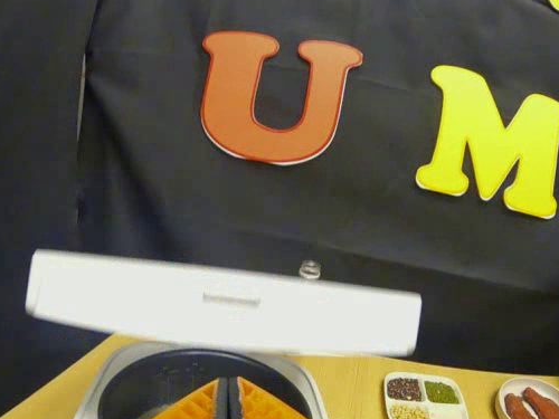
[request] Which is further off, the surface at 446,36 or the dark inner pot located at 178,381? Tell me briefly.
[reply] The surface at 446,36 is further.
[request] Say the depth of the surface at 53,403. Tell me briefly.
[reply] Depth: 0.331 m.
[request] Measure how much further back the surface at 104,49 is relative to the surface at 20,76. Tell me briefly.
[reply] Looks like 0.139 m.
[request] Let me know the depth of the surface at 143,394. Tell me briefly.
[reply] About 0.291 m from the camera.
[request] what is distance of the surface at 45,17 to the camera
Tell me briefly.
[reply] I'd say 0.478 m.
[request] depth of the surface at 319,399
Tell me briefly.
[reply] Depth: 0.300 m.
